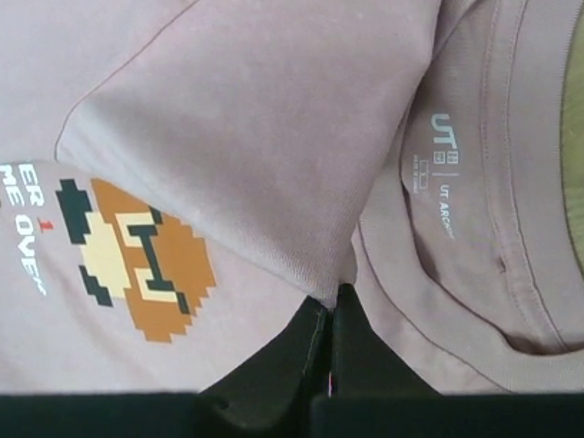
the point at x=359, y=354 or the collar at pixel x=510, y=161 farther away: the collar at pixel x=510, y=161
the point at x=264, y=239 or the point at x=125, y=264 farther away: the point at x=125, y=264
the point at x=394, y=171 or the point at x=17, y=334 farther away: the point at x=17, y=334
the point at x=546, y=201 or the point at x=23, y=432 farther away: the point at x=546, y=201
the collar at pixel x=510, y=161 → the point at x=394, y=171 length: 4.8 cm
